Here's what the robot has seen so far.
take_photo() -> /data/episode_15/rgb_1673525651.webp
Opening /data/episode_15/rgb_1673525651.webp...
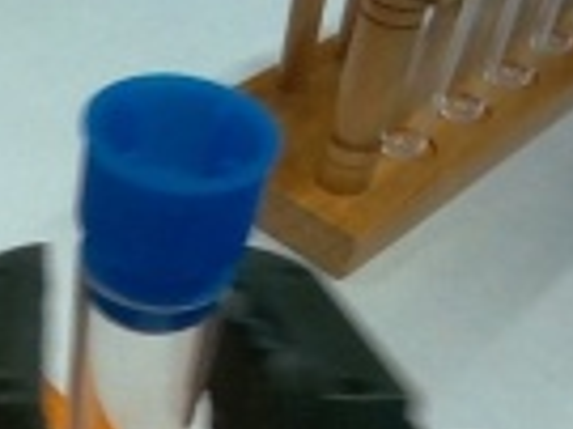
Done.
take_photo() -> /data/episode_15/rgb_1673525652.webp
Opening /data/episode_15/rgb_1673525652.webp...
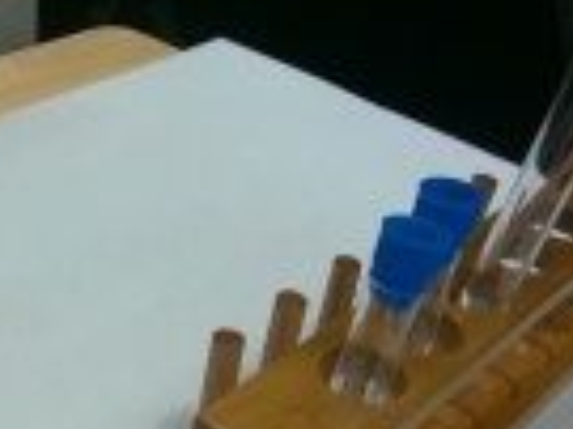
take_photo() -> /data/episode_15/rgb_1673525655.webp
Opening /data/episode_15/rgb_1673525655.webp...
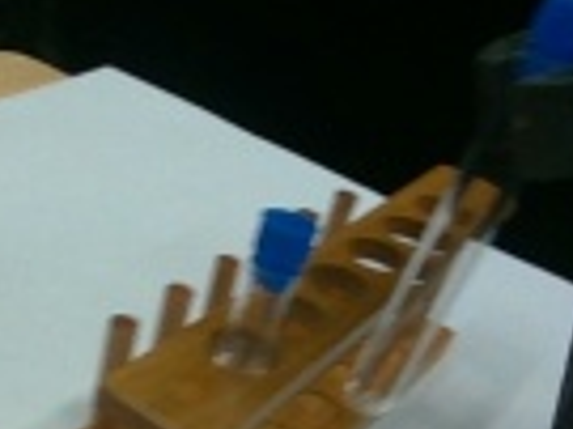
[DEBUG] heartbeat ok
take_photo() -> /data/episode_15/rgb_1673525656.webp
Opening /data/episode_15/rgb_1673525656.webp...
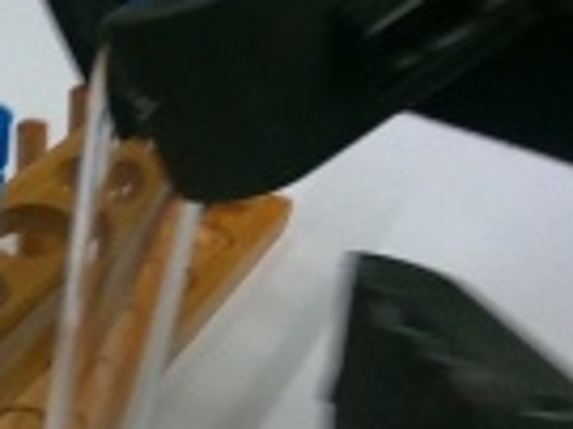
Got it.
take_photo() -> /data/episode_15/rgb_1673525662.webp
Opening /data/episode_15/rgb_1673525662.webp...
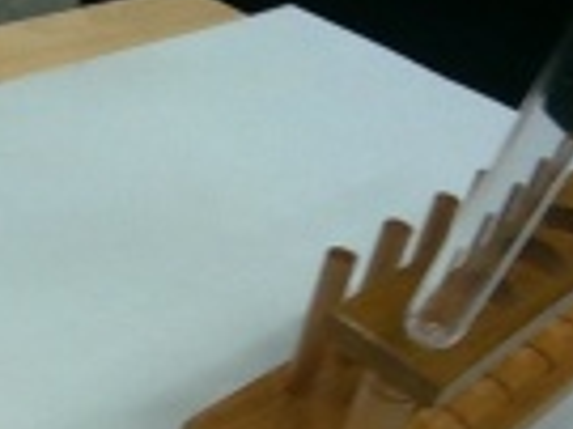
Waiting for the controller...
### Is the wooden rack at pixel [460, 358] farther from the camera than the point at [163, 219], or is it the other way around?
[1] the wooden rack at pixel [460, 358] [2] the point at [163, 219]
2

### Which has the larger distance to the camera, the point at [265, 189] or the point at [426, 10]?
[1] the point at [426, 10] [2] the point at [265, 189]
1

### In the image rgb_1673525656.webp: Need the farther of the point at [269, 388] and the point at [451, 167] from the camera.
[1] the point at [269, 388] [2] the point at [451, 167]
2

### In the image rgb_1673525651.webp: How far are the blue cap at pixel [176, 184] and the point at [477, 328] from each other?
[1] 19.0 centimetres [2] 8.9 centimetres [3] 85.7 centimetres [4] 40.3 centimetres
1

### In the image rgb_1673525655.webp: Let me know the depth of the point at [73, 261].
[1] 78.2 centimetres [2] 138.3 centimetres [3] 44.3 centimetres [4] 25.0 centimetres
3

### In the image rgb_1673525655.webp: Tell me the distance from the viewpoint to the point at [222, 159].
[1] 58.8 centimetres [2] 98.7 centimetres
1

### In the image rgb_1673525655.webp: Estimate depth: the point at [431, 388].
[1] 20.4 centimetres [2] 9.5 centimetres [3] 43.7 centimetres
3

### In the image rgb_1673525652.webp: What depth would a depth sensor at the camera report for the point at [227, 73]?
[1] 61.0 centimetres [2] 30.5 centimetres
1

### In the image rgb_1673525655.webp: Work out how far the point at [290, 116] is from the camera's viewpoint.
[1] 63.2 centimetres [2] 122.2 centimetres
2

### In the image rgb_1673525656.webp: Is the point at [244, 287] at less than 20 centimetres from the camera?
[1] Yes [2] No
2

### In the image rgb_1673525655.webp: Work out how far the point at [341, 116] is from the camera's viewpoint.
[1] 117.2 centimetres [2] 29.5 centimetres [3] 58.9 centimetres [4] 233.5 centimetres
1

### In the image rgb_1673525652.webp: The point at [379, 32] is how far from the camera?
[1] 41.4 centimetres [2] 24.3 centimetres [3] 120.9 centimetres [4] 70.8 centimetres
3

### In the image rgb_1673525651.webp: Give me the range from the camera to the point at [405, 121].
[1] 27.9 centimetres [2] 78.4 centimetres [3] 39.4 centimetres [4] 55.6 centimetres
1

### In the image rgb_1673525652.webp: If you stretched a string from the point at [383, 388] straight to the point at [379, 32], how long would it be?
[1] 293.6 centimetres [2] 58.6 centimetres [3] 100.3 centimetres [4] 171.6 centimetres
3

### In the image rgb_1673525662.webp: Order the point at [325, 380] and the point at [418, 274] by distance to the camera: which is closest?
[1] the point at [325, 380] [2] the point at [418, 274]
2

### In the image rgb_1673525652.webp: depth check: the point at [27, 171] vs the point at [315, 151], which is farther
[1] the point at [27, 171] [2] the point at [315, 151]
2

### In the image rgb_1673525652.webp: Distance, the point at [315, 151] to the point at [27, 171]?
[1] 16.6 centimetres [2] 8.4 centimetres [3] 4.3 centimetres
1

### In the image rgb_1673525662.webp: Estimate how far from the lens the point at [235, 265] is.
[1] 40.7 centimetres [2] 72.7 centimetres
1

